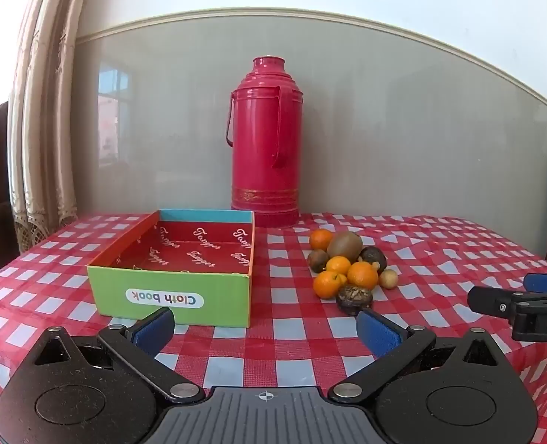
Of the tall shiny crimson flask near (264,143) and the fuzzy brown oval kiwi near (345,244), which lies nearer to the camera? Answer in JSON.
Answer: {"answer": "fuzzy brown oval kiwi"}
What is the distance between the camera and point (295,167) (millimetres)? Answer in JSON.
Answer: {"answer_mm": 551}
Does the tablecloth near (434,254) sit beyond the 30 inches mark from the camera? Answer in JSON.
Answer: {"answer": false}
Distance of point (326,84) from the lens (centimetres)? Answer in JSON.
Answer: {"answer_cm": 62.5}
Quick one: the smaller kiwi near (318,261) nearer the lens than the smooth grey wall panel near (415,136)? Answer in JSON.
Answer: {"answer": true}
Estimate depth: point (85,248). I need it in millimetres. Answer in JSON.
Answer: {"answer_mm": 406}
